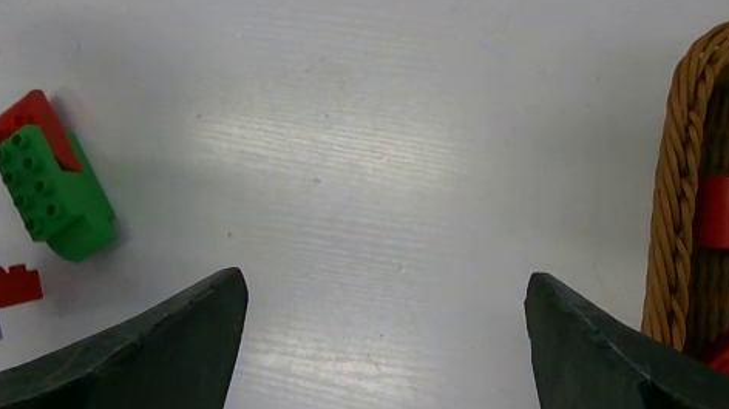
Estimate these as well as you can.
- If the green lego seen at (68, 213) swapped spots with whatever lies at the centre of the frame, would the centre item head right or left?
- Left
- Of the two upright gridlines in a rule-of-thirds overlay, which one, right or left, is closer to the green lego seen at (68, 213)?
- Left
